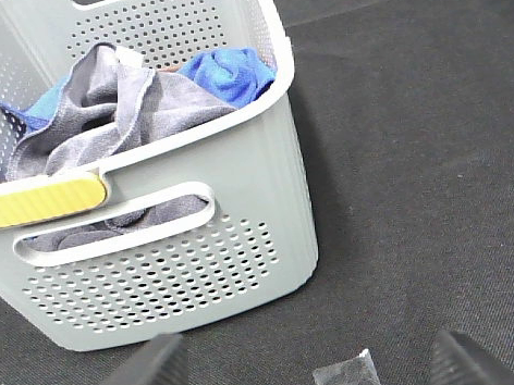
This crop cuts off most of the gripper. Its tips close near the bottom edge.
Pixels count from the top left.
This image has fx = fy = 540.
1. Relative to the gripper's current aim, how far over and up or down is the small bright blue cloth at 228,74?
left: 0.069 meters / up: 0.029 meters
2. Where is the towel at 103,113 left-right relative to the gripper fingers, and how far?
left: 0.171 meters
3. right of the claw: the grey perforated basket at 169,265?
nope
